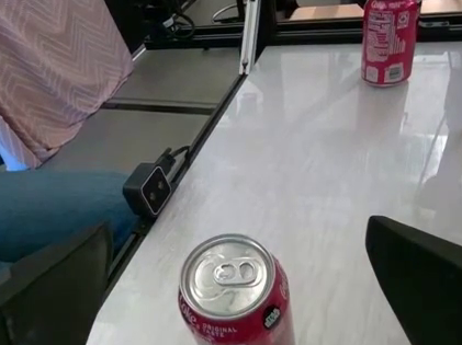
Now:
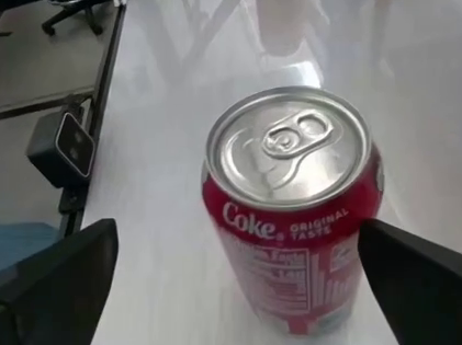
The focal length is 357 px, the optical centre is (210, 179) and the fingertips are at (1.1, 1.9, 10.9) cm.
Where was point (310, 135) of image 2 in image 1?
[242, 276]
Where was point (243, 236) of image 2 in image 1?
[185, 319]
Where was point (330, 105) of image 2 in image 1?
[266, 262]
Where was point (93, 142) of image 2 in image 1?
[171, 188]
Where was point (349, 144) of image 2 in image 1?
[259, 291]
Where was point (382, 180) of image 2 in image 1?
[274, 321]
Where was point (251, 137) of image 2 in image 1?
[213, 263]
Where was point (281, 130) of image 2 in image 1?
[229, 266]
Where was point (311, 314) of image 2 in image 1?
out of view
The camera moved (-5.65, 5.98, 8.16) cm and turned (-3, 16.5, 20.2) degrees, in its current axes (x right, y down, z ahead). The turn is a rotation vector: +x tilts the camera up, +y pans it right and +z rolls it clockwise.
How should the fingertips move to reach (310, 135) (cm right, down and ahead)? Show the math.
In image 1: (242, 276)
Lens distortion: small
Without the rotation = (242, 276) rotated by (3, -16.5, -20.2) degrees = (169, 258)
Parallax in x = 169 - 310 = -141 px
Pixels from centre = 169 - 210 = -41 px
Depth = (focal length × move right - pixels from centre × move ahead) / parallax = (357 × (-5.65) - (-41) × 8.16) / (-141) = (-2017.05 - (-334.56)) / (-141) = -1682.49 / (-141) = 11.9 cm
Right of the camera = (x - centre x) × depth / focal length = (310 - 210) × 11.9 / 357 = 3.3 cm
Down from the camera = (y - centre y) × depth / focal length = (135 - 179) × 11.9 / 357 = -1.5 cm
Offset = (right, down, depth) - fingertips = (3.3, -1.5, 11.9) - (1.1, 1.9, 10.9) = (2.2, -3.4, 1.0) cm
Between the fingers? no
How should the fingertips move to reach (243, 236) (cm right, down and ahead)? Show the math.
In image 1: (185, 319)
Lens distortion: small
Without the rotation = (185, 319) rotated by (3, -16.5, -20.2) degrees = (130, 322)
Parallax in x = 130 - 243 = -113 px
Pixels from centre = 130 - 210 = -80 px
Depth = (focal length × move right - pixels from centre × move ahead) / parallax = (357 × (-5.65) - (-80) × 8.16) / (-113) = (-2017.05 - (-652.8)) / (-113) = -1364.25 / (-113) = 12.1 cm
Right of the camera = (x - centre x) × depth / focal length = (243 - 210) × 12.1 / 357 = 1.1 cm
Down from the camera = (y - centre y) × depth / focal length = (236 - 179) × 12.1 / 357 = 1.9 cm
Offset = (right, down, depth) - fingertips = (1.1, 1.9, 12.1) - (1.1, 1.9, 10.9) = (0.0, 0.0, 1.2) cm
Between the fingers? maybe
